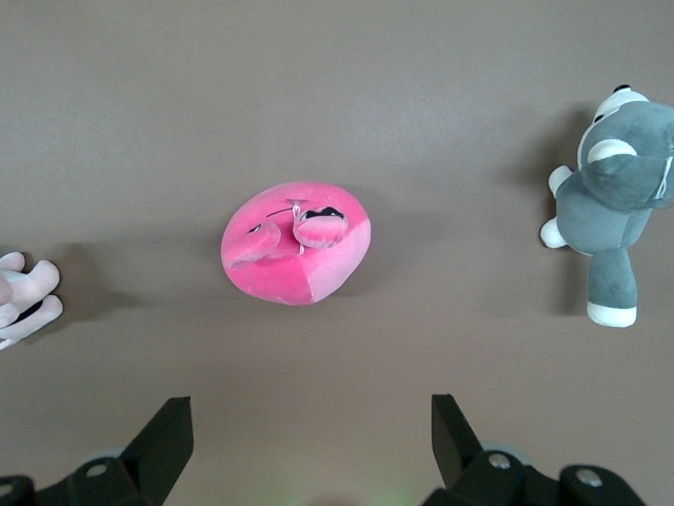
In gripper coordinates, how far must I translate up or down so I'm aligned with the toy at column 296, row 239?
up by 4.5 centimeters
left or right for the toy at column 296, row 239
left
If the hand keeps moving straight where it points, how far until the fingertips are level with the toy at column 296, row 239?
26.7 centimeters
